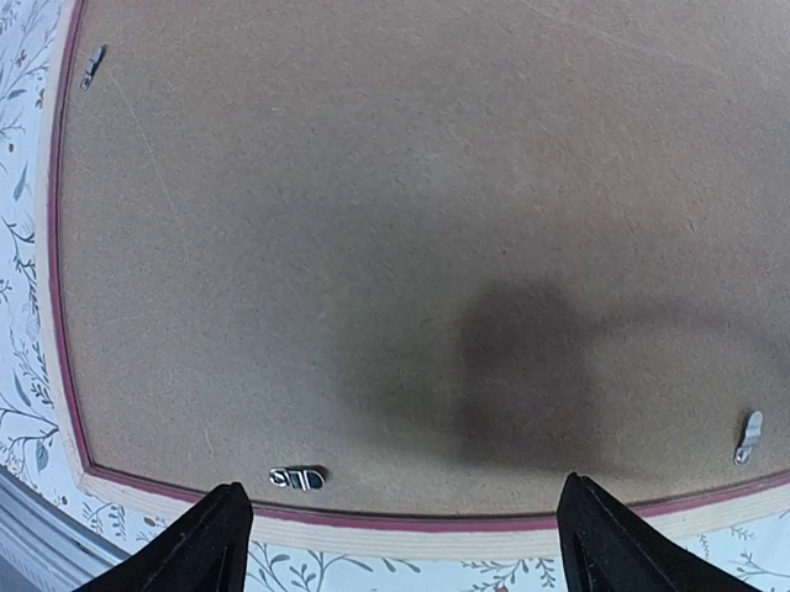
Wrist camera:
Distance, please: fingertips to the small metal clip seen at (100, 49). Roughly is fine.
9 inches in a straight line.
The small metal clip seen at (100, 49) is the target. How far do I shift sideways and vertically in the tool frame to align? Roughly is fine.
It's 6 inches to the left and 5 inches up in the gripper's frame.
